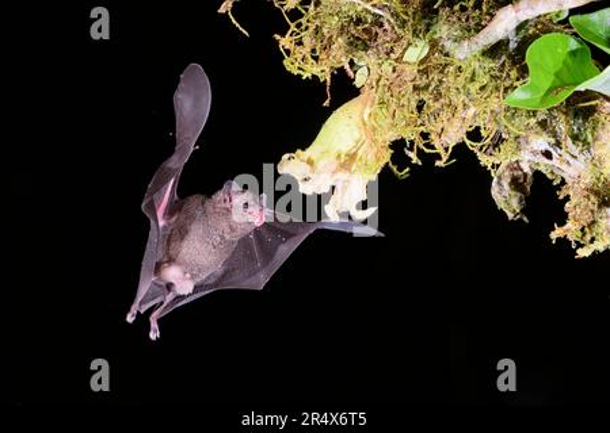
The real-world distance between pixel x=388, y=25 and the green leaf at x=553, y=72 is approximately 80 millimetres.
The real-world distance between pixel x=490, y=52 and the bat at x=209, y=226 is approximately 172 millimetres.
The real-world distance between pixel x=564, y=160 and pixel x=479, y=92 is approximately 55 millimetres.
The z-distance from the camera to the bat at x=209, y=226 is 613 millimetres.
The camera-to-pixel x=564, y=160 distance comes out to 566 millimetres.
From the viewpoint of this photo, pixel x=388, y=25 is 547 millimetres away.
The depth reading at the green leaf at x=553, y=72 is 520 millimetres.
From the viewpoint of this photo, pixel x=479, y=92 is 553 millimetres away.
